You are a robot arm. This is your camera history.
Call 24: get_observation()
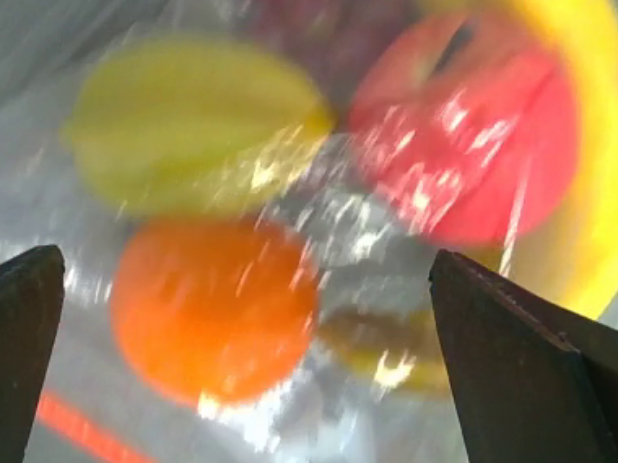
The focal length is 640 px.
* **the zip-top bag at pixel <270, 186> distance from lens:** 20.9 cm
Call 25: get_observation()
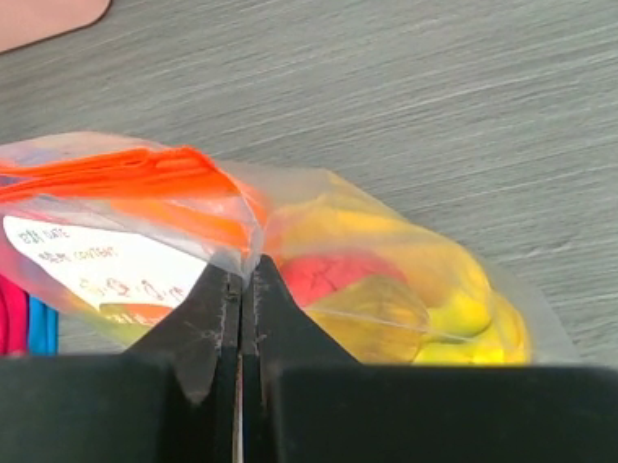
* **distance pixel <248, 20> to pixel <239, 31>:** 1.0 cm
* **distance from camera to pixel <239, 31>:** 44.5 cm
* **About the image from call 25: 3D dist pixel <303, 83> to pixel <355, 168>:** 7.2 cm
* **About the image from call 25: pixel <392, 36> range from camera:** 41.3 cm
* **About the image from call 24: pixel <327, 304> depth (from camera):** 22.6 cm
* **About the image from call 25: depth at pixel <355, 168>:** 39.5 cm
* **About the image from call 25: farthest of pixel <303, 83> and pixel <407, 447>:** pixel <303, 83>
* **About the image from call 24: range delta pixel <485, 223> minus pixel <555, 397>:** 11.2 cm
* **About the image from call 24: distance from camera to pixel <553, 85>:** 19.5 cm
